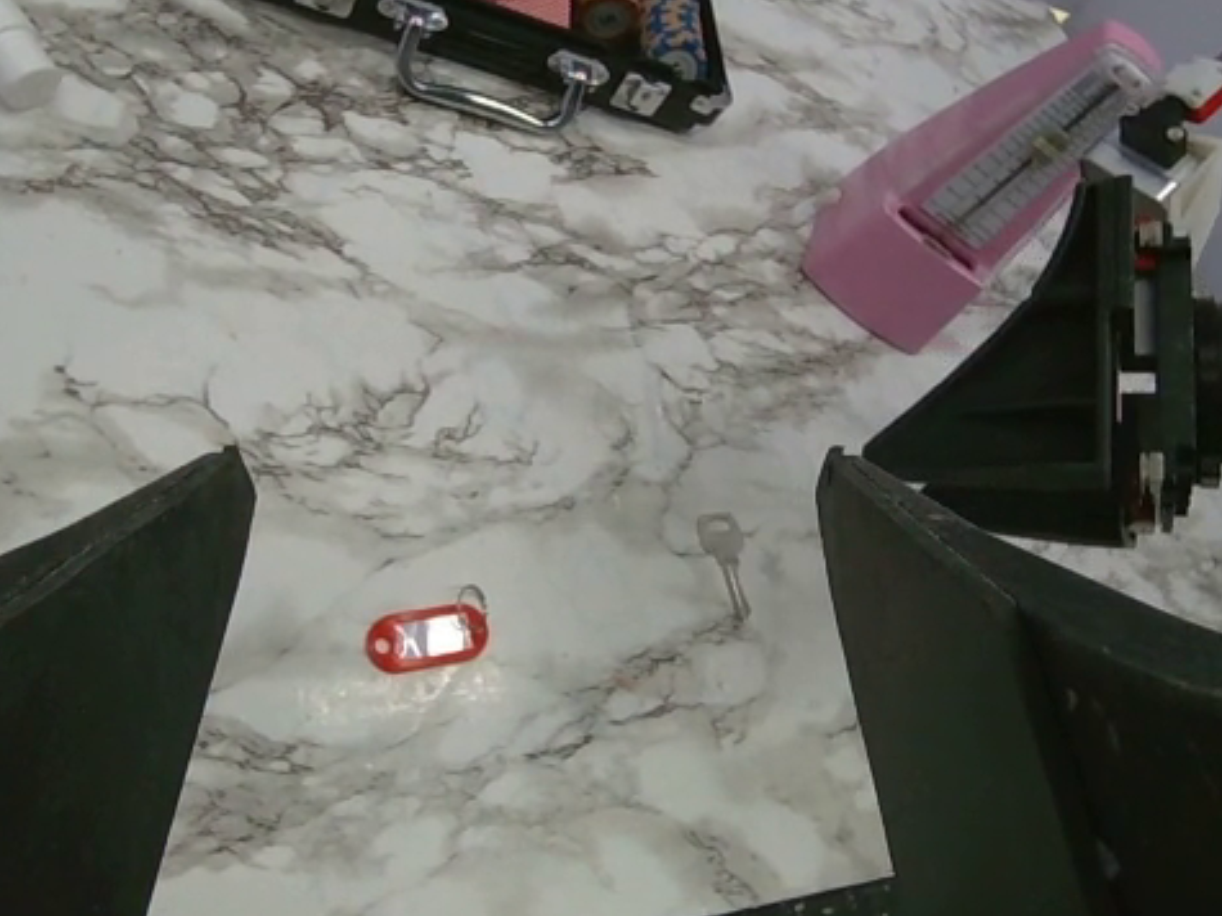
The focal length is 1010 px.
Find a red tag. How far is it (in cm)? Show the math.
Position in the image: (418, 639)
Edges: (366, 648), (488, 628)
Size in the image = √((488 - 366)² + (648 - 628)²) = 124 px
Actual size ≈ 4.9 cm
Distance from the camera = focal length · actual size / size in the image = 1010 · 4.9 / 124 = 39.9 cm
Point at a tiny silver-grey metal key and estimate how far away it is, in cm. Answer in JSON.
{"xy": [719, 533], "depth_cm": 48.4}
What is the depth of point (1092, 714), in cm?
7.3
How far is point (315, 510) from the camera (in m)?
0.396
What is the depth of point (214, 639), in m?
0.137
